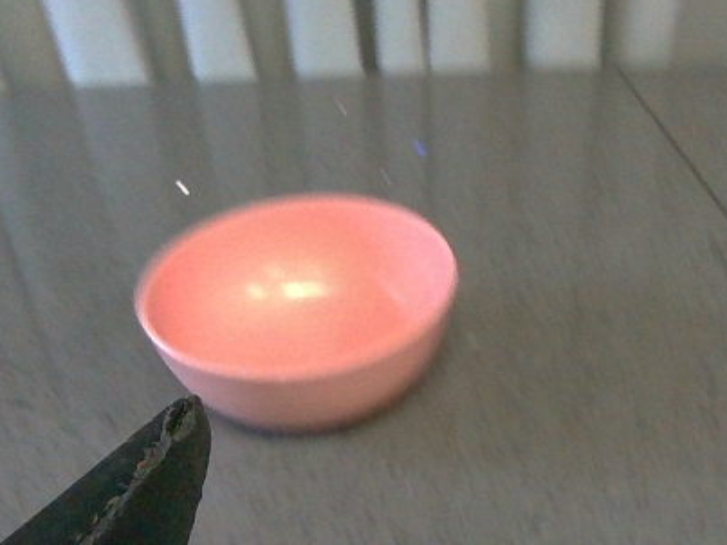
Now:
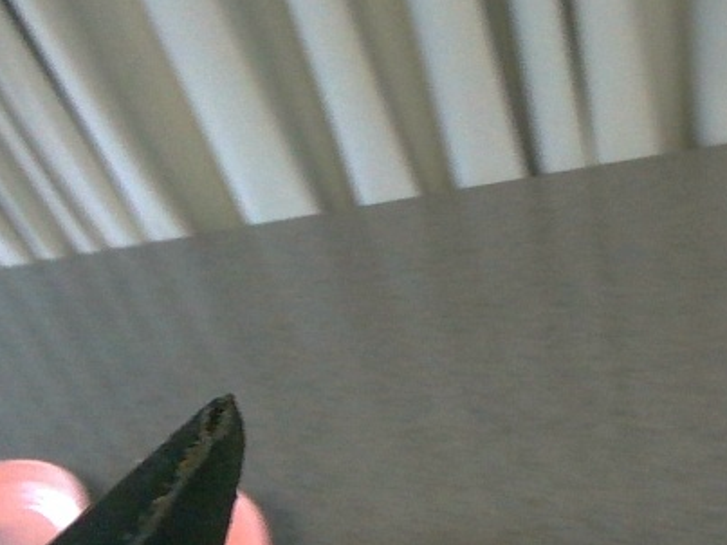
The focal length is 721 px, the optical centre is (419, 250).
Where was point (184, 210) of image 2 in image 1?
[2, 64]
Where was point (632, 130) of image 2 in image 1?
[467, 47]
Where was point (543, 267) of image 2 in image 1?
[366, 142]
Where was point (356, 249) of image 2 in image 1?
[184, 119]
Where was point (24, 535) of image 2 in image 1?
out of view
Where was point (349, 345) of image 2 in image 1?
[160, 184]
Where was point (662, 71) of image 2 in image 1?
out of view
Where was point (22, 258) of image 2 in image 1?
out of view
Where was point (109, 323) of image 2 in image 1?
out of view
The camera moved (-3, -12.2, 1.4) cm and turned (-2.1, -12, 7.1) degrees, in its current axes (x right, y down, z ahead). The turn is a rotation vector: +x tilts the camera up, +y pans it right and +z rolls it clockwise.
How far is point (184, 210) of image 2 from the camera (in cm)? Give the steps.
Same point in image 1: (2, 64)
Lens distortion: small
Corrected for the turn = (2, 64) rotated by (2.1, 12, -7.1) degrees = (162, 94)
Shift in y = 94 − 210 = -116 px
Pixels from centre = 94 − 250 = -156 px
Depth = (focal length × move down − pixels from centre × move ahead) / shift = (721 × (-12.2) − (-156) × 1.4) / (-116) = (-8796.2 − (-218.4)) / (-116) = -8577.8 / (-116) = 73.9 cm
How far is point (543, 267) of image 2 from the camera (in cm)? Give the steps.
Same point in image 1: (366, 142)
Lens distortion: small
Corrected for the turn = (366, 142) rotated by (2.1, 12, -7.1) degrees = (503, 112)
Shift in y = 112 − 267 = -155 px
Pixels from centre = 112 − 250 = -138 px
Depth = (focal length × move down − pixels from centre × move ahead) / shift = (721 × (-12.2) − (-138) × 1.4) / (-155) = (-8796.2 − (-193.2)) / (-155) = -8603 / (-155) = 55.5 cm
